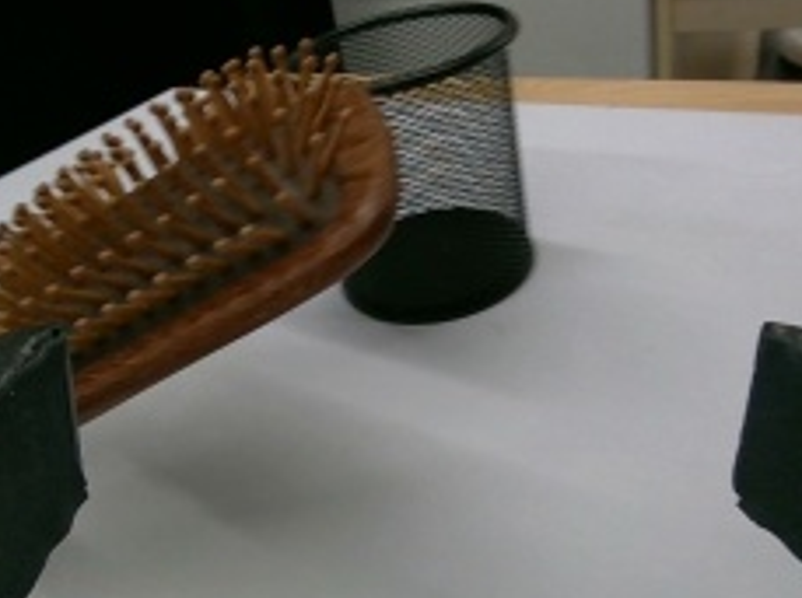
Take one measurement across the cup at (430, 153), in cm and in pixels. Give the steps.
Real span ≈ 12.4 cm
Opposite edges: (420, 8), (442, 318)
Apparent span = √((442 - 420)² + (318 - 8)²) = 311 px
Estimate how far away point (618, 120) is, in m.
0.410
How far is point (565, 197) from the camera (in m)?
0.353
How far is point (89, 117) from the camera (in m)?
1.518
